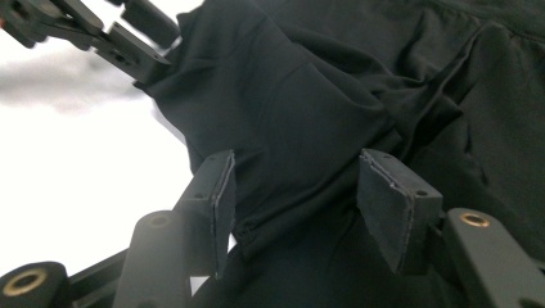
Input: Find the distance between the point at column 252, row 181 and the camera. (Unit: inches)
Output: approx. 5.7 inches
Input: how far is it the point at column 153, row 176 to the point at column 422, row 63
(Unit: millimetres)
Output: approx. 181 millimetres
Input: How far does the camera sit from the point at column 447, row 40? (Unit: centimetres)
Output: approx. 19.7 centimetres
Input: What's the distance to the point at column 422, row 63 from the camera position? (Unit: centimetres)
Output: approx. 18.1 centimetres
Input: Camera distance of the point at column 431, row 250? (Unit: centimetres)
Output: approx. 6.8 centimetres
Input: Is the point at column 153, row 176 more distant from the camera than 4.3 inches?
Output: yes
